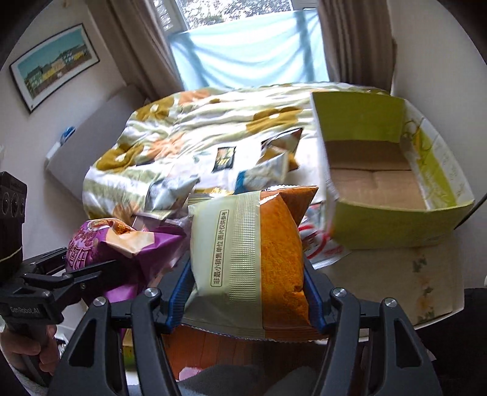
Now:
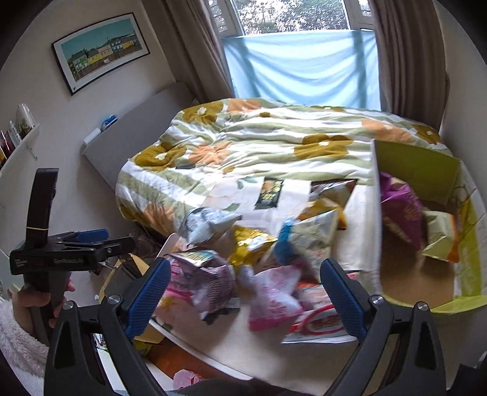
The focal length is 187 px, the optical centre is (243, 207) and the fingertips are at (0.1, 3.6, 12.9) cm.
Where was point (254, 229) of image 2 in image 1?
[213, 188]
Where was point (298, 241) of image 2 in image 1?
[253, 182]
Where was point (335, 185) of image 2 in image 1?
[282, 136]
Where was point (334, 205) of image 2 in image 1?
[283, 151]
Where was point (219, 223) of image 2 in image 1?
[179, 188]
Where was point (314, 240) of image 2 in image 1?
[269, 180]
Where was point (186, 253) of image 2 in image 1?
[150, 212]
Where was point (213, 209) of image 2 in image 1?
[172, 178]
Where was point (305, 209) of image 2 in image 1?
[258, 161]
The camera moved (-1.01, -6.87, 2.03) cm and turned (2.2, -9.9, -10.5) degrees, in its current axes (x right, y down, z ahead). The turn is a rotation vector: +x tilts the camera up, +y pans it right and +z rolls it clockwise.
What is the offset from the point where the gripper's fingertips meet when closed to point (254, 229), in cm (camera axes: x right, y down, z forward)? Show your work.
Same point in image 1: (213, 188)
Lens distortion: small
Corrected for the turn = (213, 188) rotated by (-2.2, 9.9, 10.5) degrees = (249, 193)
Parallax in y = 193 - 229 = -36 px
Pixels from centre = 193 - 207 = -14 px
Depth = (focal length * move down - pixels from centre * move ahead) / parallax = (187 * (-6.87) - (-14) * 2.03) / (-36) = (-1284.69 - (-28.42)) / (-36) = -1256.27 / (-36) = 34.9 cm
Right of the camera = (x - centre x) * depth / focal length = (254 - 243) * 34.9 / 187 = 2.1 cm
Down from the camera = (y - centre y) * depth / focal length = (229 - 207) * 34.9 / 187 = 4.1 cm
Offset = (right, down, depth) - fingertips = (2.1, 4.1, 34.9) - (0.1, 3.6, 12.9) = (2.0, 0.5, 22.0) cm
Would the fingertips close on that exact spot? no
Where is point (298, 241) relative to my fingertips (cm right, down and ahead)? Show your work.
Same point in image 1: (253, 182)
Lens distortion: small
Corrected for the turn = (253, 182) rotated by (-2.2, 9.9, 10.5) degrees = (290, 194)
Parallax in y = 194 - 241 = -47 px
Pixels from centre = 194 - 207 = -13 px
Depth = (focal length * move down - pixels from centre * move ahead) / parallax = (187 * (-6.87) - (-13) * 2.03) / (-47) = (-1284.69 - (-26.39)) / (-47) = -1258.3 / (-47) = 26.8 cm
Right of the camera ≈ 8.2 cm
Down from the camera ≈ 5.0 cm
Offset = (right, down, depth) - fingertips = (8.2, 5.0, 26.8) - (0.1, 3.6, 12.9) = (8.1, 1.4, 13.9) cm
Would the fingertips close on that exact spot? no
